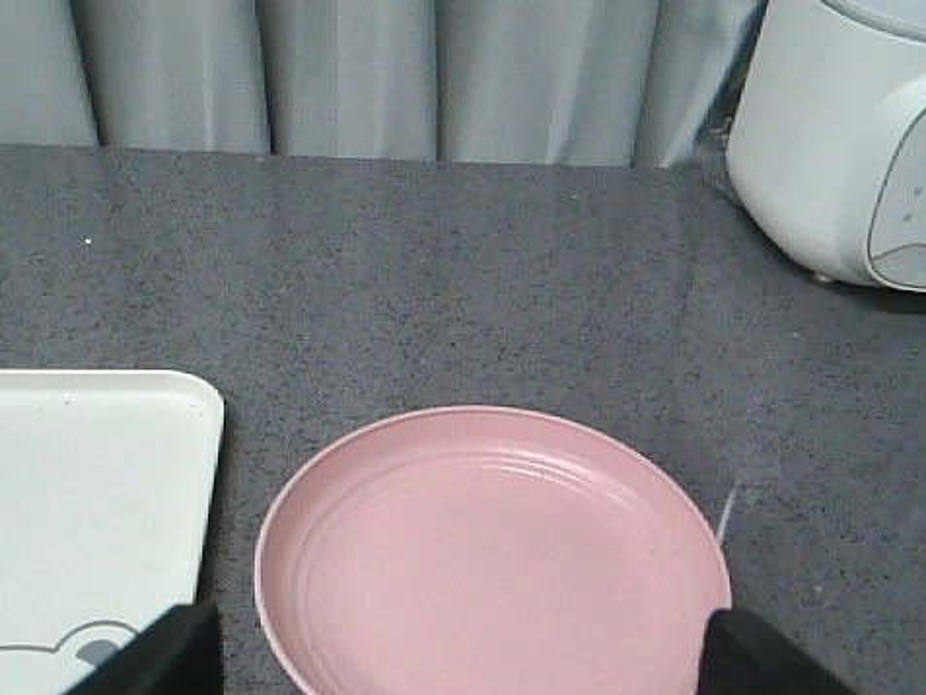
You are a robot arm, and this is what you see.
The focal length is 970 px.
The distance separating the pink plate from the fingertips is 12.0 inches.
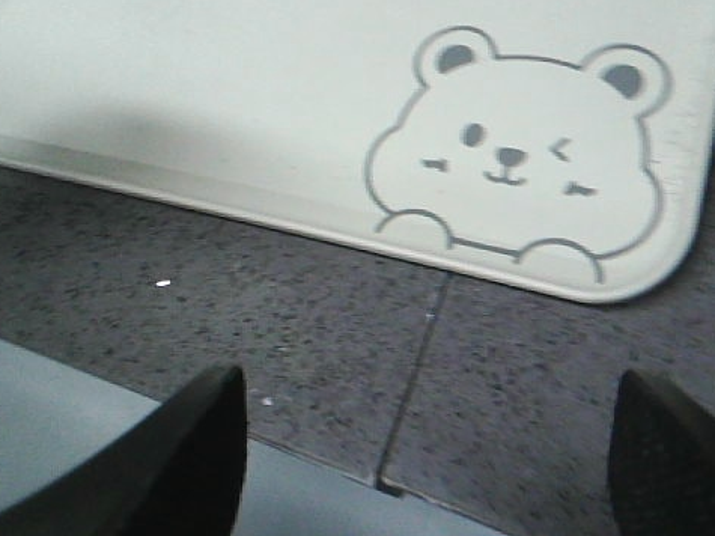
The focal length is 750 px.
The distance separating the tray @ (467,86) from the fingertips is 8.2 inches.
